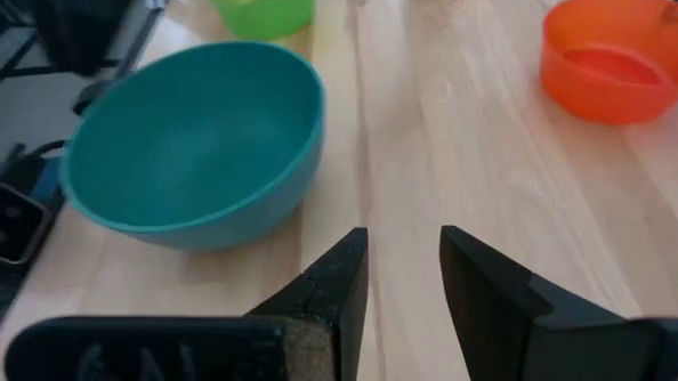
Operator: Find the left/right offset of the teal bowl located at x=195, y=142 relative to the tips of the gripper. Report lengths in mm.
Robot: left by 136 mm
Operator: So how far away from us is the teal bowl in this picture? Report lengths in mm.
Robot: 270 mm
